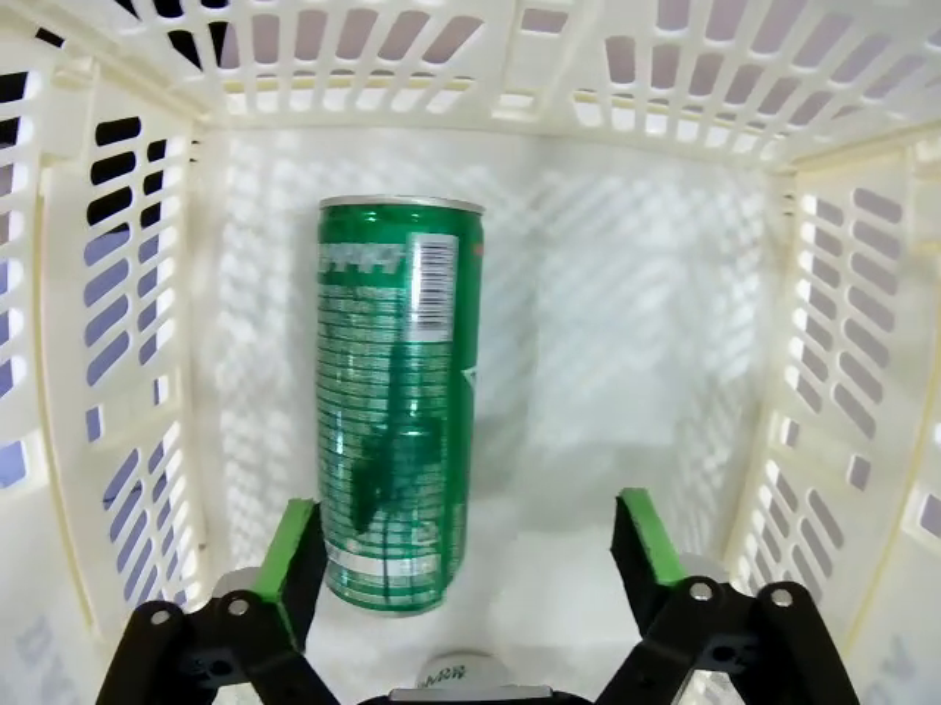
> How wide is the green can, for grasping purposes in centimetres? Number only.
4.5
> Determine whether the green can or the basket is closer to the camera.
green can
